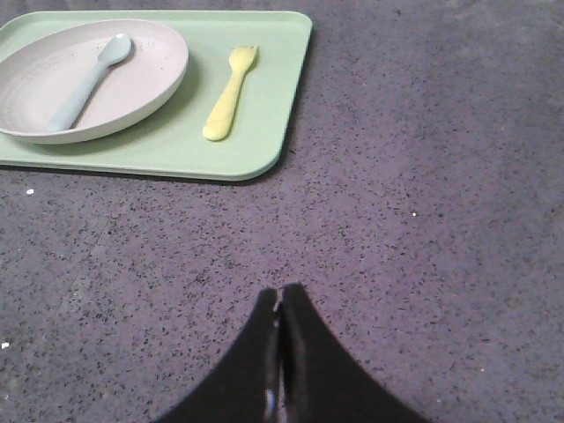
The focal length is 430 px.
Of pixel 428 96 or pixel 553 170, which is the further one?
pixel 428 96

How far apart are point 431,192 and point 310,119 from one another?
12.5 centimetres

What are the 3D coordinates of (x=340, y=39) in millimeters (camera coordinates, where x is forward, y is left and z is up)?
(467, -66, 174)

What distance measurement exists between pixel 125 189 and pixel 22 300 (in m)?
0.105

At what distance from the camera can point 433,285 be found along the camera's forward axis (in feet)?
0.865

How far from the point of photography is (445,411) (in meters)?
0.218

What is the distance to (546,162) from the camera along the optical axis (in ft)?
1.060

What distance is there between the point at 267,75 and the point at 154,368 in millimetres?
291

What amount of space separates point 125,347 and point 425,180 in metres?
0.231

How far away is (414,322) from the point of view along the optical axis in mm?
249

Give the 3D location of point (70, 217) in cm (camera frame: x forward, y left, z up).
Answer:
(32.6, 15.6, -1.2)

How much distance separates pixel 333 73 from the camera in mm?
425

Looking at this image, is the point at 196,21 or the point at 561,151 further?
the point at 196,21

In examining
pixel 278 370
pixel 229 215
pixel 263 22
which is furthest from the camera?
pixel 263 22

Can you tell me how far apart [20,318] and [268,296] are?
0.234 m

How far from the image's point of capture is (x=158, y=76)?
0.436 m

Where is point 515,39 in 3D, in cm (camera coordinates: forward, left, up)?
(43.7, -23.5, 16.2)

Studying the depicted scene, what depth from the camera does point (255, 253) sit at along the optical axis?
0.954ft

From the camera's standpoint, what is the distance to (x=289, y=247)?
0.957ft

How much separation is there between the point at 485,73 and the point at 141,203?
12.80 inches

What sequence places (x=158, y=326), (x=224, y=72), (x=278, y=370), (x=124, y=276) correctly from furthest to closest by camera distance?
(x=224, y=72) > (x=124, y=276) > (x=158, y=326) > (x=278, y=370)

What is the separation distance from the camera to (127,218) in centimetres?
32.0

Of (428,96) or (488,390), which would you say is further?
(428,96)
